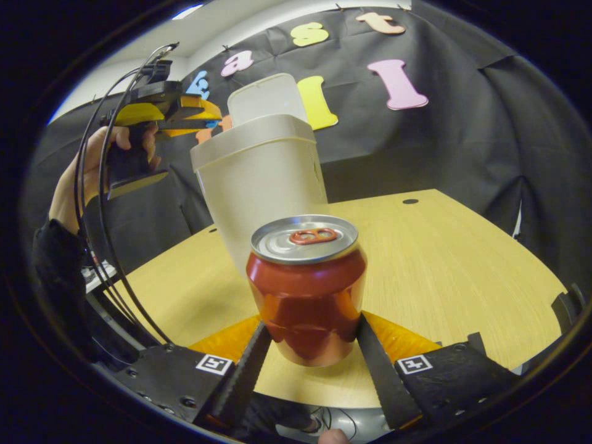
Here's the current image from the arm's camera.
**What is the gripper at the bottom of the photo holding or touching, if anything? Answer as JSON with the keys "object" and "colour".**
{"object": "drink can", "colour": "red"}

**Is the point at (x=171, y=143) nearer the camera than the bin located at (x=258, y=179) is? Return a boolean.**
False

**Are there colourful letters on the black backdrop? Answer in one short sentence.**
Yes, there are colourful letters on the black backdrop.

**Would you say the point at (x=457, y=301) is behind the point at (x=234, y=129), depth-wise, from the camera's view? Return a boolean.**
False

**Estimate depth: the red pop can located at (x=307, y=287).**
8.0 cm

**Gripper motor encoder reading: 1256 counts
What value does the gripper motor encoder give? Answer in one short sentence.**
The gripper motor encoder reads 1256 counts.

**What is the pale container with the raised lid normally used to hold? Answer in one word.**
Rubbish

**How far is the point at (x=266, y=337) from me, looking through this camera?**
11.2 cm

